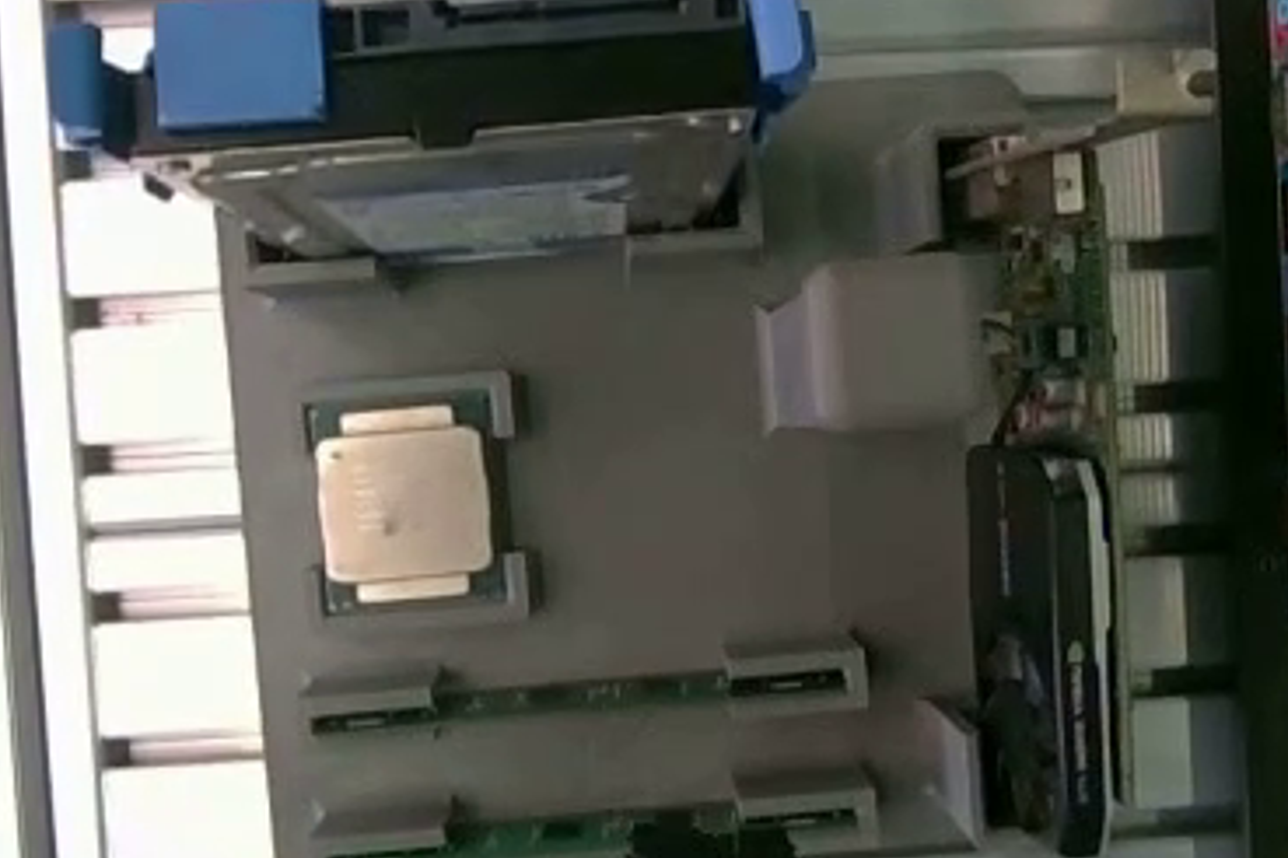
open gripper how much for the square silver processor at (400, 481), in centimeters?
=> Probably around 4.3 centimeters.
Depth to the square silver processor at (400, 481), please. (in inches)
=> I'd estimate 13.9 inches.
